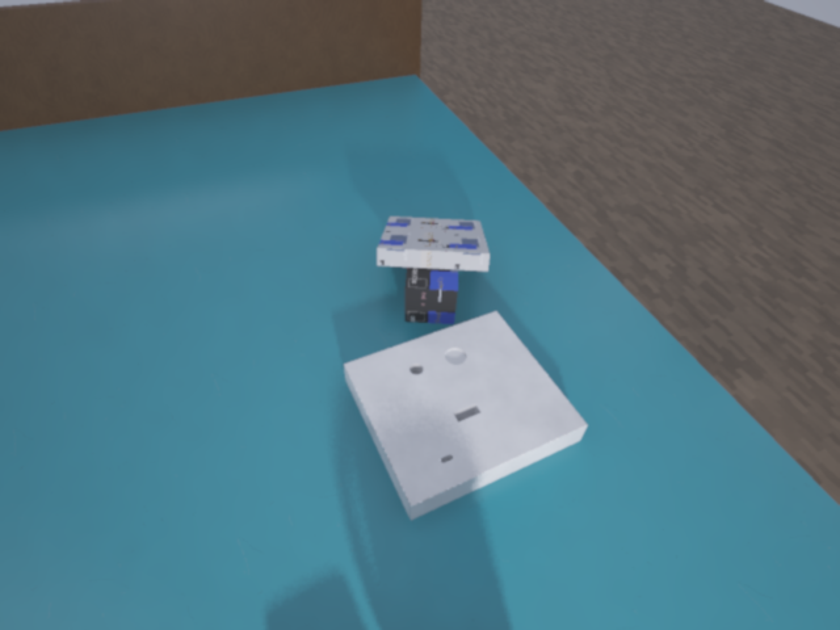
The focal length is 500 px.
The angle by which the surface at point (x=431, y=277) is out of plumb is 90°.
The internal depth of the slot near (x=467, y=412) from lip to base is 0.6 inches.
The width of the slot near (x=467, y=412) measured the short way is 0.5 inches.
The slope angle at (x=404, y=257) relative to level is 68°.
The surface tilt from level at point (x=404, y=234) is 22°.
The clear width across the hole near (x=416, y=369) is 0.6 inches.
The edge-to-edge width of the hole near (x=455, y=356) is 1.0 inches.
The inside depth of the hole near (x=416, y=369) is 0.6 inches.
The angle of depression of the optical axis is 47°.
